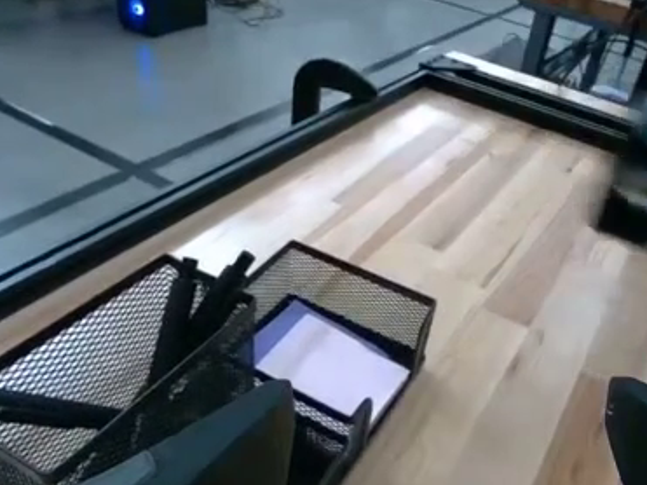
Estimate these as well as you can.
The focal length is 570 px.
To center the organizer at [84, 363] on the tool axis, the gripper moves 14 centimeters left and 4 centimeters down.
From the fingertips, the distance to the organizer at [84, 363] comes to 19 centimeters.
